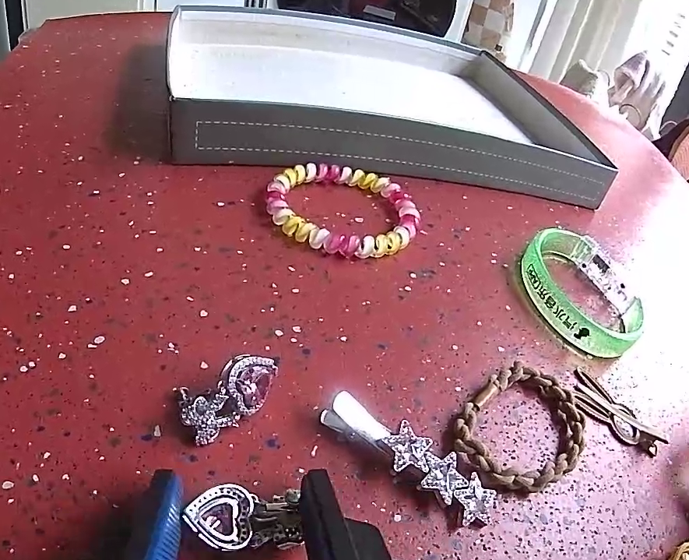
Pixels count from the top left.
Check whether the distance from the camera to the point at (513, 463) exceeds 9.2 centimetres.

Yes.

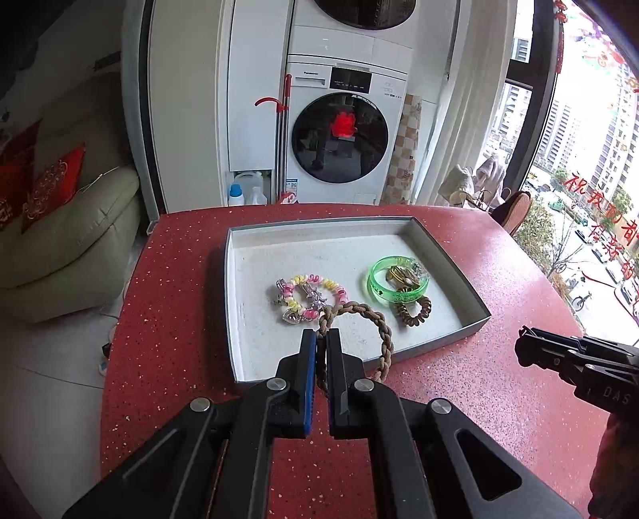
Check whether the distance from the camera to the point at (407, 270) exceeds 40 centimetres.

No.

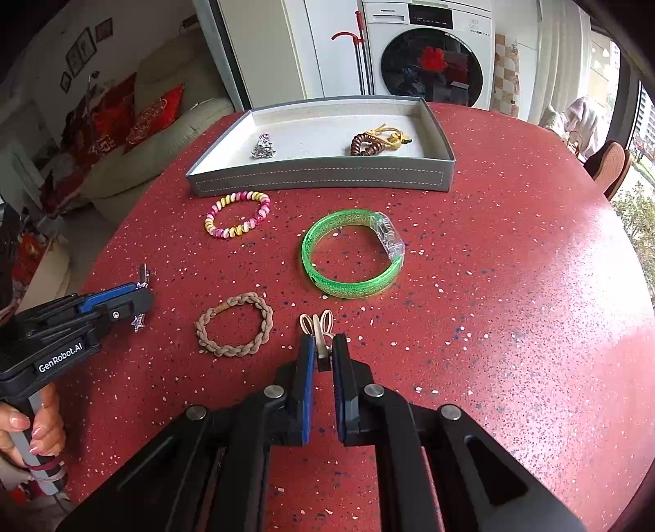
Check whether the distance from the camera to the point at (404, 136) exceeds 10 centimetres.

Yes.

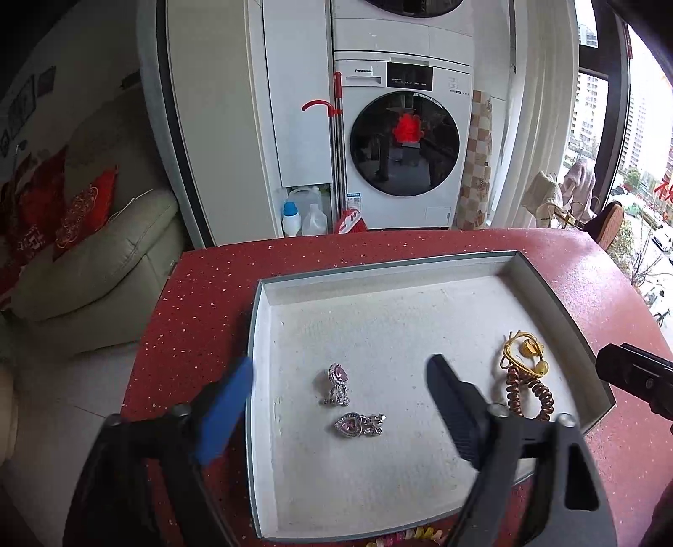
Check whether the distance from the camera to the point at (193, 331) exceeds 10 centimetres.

Yes.

